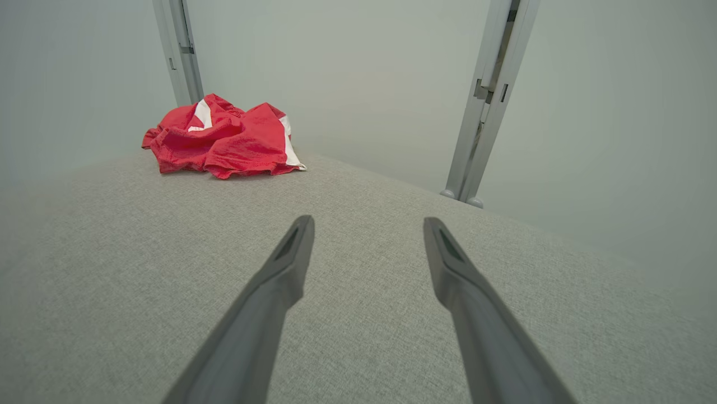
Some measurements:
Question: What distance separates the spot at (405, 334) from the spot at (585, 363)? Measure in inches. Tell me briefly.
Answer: Close to 5.2 inches.

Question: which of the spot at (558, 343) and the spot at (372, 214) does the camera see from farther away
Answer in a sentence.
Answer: That's the spot at (372, 214).

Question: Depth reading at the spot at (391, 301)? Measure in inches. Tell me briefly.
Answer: 9.1 inches or so.

